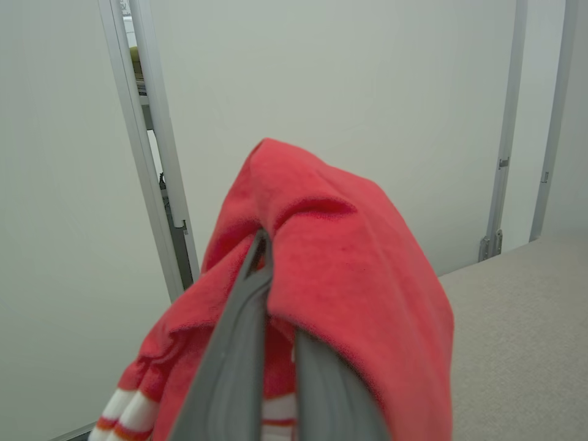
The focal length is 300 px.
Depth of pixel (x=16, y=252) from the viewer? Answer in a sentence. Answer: Pixel (x=16, y=252) has a depth from the camera of 0.505 metres.
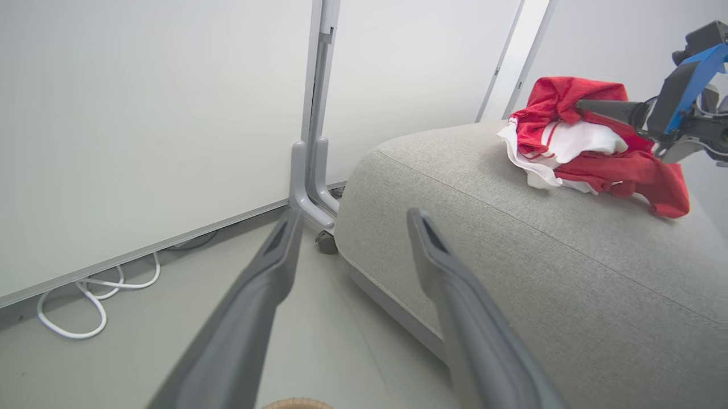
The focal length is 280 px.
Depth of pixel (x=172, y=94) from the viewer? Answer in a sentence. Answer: Pixel (x=172, y=94) has a depth from the camera of 0.443 metres.
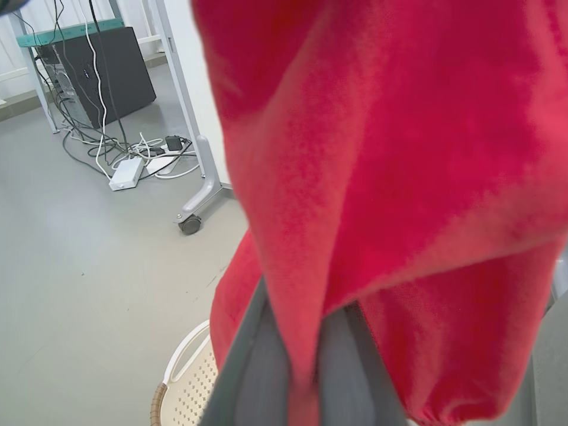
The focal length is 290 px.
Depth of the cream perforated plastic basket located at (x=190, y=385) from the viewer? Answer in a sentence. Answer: The cream perforated plastic basket located at (x=190, y=385) has a depth from the camera of 0.459 metres.
